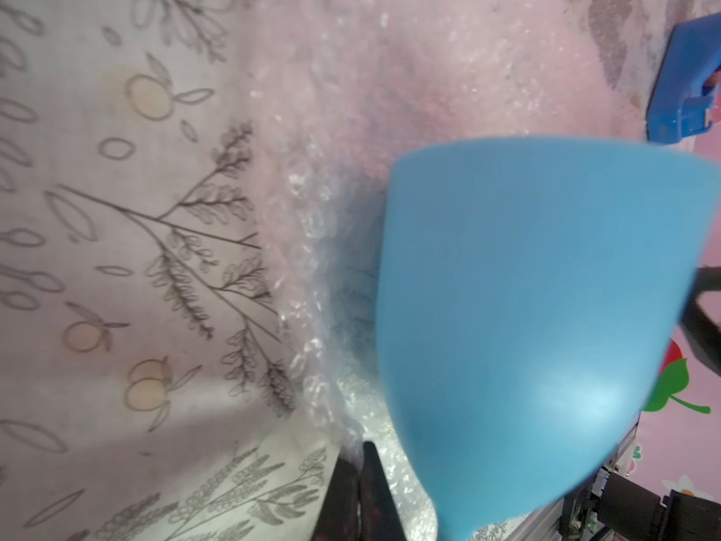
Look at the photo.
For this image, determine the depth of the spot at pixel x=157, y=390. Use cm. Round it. 8 centimeters
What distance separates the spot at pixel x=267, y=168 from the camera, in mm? 87 millimeters
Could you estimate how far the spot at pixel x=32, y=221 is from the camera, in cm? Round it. 6 centimeters
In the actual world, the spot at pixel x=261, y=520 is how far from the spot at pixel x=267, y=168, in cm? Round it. 11 centimeters
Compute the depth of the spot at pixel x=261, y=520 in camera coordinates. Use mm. 103 millimeters
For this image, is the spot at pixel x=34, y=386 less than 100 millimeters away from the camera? yes
